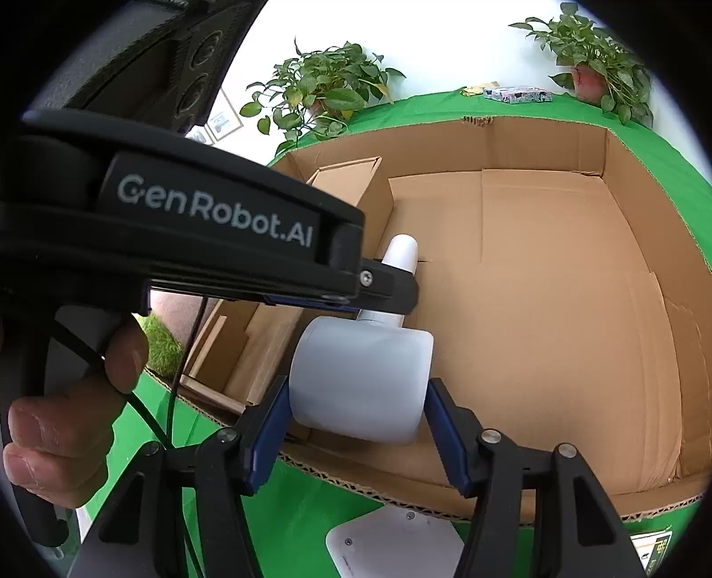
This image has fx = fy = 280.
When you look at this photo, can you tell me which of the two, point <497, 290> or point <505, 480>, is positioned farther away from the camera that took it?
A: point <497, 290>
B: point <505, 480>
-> A
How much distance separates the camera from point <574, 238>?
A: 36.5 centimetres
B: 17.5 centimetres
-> B
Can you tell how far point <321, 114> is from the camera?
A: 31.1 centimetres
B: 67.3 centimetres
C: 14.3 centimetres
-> B
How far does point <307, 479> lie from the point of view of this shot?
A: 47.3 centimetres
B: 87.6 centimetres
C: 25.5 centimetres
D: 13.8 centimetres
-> D
